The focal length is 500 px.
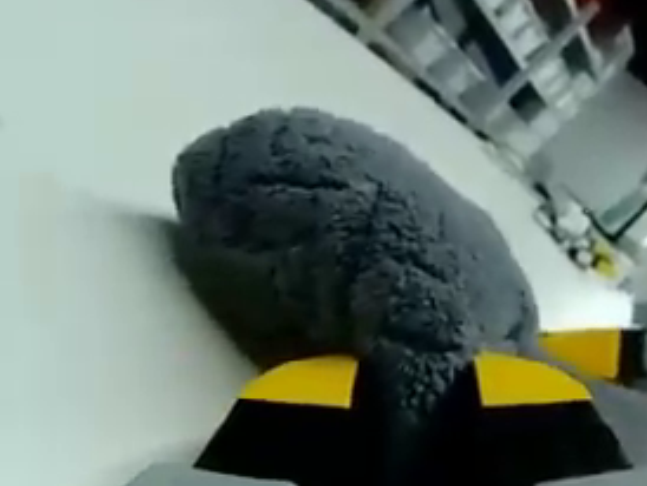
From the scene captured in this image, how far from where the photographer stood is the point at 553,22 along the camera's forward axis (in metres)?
3.47

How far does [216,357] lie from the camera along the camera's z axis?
0.14 m

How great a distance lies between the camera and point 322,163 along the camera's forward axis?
130 mm

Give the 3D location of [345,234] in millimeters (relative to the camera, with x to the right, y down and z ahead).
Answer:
(5, -2, 122)

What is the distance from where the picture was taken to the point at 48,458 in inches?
3.38

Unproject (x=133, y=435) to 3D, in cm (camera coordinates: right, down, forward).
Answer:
(-4.5, 4.7, 10.6)

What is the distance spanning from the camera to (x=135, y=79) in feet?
0.70

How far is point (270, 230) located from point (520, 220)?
788 millimetres

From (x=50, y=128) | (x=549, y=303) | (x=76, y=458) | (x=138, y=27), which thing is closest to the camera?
(x=76, y=458)

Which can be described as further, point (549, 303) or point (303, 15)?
point (303, 15)

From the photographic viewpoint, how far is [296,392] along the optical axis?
0.338ft

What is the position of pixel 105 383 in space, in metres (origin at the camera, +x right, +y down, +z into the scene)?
(-0.053, 0.036, 0.110)

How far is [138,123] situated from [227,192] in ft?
0.27

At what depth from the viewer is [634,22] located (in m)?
4.10

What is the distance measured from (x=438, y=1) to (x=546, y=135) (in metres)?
2.16

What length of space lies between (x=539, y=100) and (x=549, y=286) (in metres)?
4.44

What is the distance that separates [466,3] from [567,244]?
2911 millimetres

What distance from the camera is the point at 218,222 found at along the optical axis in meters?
0.14

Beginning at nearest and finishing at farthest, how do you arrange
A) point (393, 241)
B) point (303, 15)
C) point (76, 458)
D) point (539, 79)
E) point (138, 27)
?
point (76, 458), point (393, 241), point (138, 27), point (303, 15), point (539, 79)

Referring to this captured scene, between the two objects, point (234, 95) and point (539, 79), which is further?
point (539, 79)

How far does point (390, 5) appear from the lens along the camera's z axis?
2.26m

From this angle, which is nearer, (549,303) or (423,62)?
(549,303)

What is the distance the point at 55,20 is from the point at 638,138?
6332 mm
